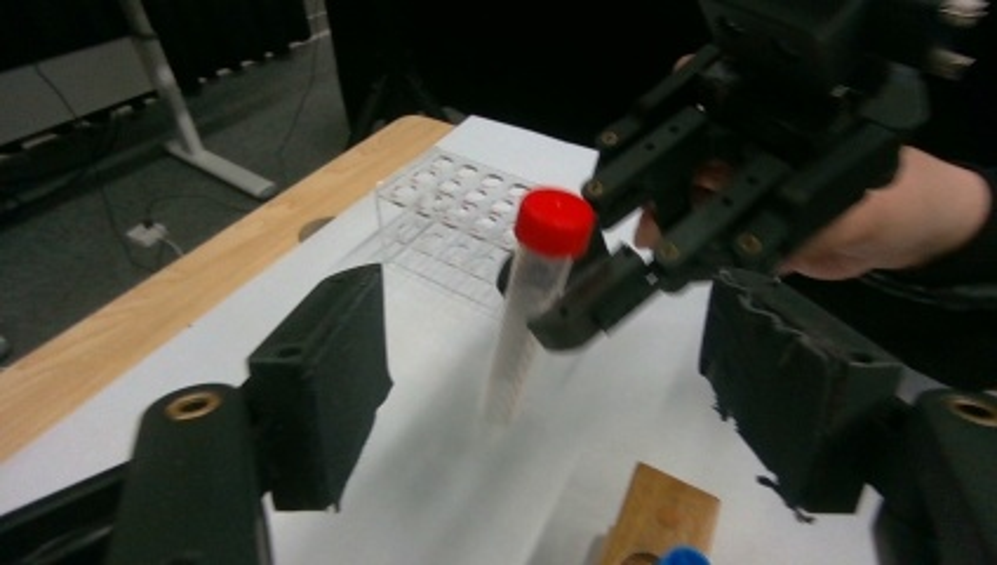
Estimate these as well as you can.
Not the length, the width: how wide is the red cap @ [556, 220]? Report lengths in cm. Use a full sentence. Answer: The width across the red cap @ [556, 220] works out to 2.0 cm.
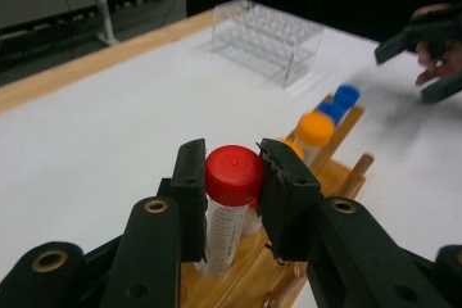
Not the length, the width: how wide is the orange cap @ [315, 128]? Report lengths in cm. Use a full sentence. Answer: The width across the orange cap @ [315, 128] works out to 2.0 cm.
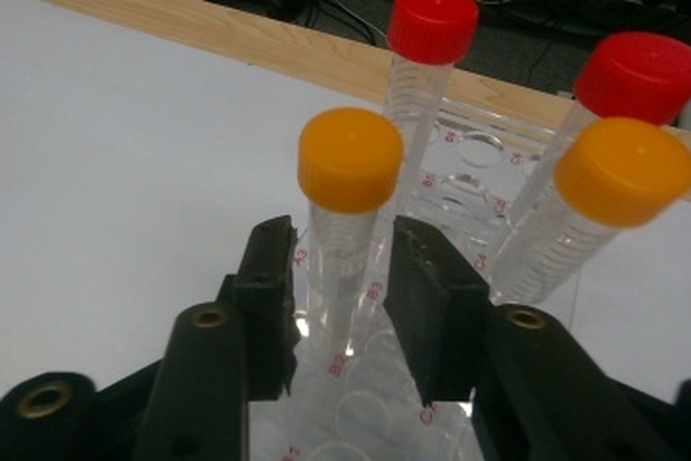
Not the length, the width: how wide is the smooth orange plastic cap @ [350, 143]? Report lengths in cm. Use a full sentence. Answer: The width across the smooth orange plastic cap @ [350, 143] works out to 1.9 cm.
